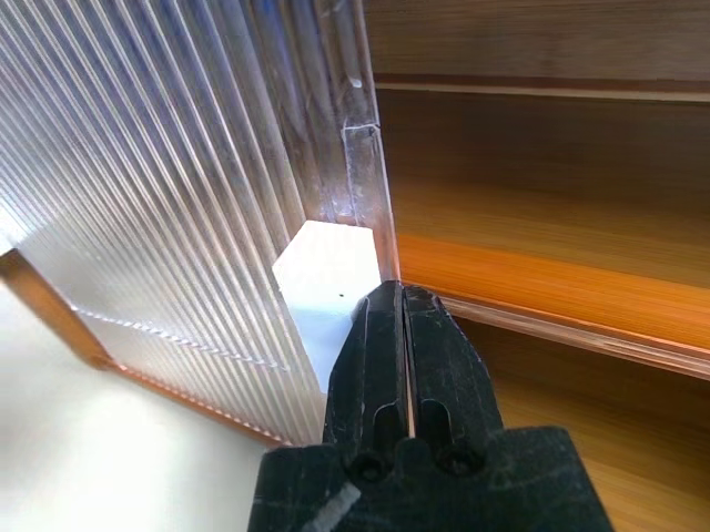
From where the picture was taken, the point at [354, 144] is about 10 cm away.
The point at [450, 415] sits 7 cm from the camera.
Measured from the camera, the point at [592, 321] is 25 cm away.
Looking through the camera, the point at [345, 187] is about 11 cm away.
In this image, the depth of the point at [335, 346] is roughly 11 cm.
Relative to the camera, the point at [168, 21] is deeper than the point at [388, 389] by 5 cm.
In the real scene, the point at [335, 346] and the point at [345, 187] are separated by 4 cm, point to point.
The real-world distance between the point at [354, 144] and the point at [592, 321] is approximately 21 cm.
